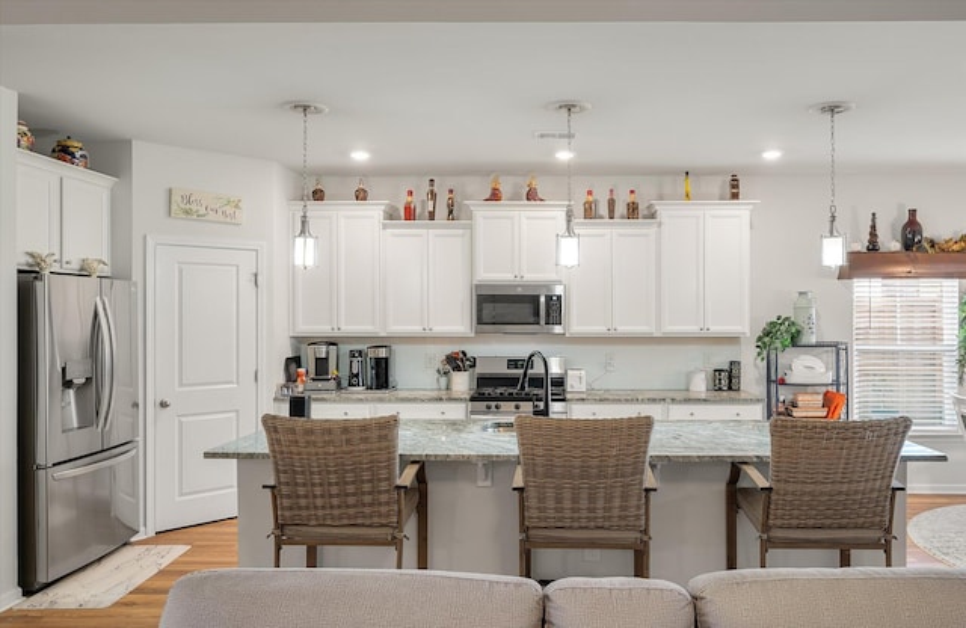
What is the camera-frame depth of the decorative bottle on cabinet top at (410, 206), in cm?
594.9
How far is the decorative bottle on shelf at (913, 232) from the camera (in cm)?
594.9
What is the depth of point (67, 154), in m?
4.496
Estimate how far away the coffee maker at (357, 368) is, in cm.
595.7
